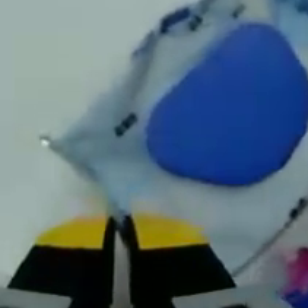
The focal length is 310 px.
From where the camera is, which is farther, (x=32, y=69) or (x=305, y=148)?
(x=32, y=69)

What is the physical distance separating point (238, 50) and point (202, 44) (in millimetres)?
24

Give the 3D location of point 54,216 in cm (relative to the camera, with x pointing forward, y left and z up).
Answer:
(16.0, 5.2, -3.5)

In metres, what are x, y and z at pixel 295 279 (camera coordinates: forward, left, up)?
(0.137, -0.072, -0.067)

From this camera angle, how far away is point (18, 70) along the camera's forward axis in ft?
0.63

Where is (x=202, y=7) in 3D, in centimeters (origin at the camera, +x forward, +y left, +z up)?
(19.9, -3.6, 10.1)

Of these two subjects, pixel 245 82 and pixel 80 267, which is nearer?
pixel 80 267

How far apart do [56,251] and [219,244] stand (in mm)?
86

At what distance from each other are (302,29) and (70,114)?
167 mm

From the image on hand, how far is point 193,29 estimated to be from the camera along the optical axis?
0.19 meters

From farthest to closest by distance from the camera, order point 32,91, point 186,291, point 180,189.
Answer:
point 32,91
point 180,189
point 186,291

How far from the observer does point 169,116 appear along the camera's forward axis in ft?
0.55

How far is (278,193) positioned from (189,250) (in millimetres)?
86

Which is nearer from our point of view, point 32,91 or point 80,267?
point 80,267

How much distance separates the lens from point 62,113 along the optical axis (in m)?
0.18

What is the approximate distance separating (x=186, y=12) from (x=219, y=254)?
0.518 ft

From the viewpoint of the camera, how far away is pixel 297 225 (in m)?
0.16

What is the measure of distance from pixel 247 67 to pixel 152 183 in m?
0.09

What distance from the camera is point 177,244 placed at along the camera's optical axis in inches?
3.58

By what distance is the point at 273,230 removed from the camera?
0.15 meters

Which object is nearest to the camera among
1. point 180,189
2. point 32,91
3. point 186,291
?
point 186,291

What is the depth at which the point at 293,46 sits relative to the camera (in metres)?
0.18

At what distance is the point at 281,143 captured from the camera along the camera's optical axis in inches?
6.33
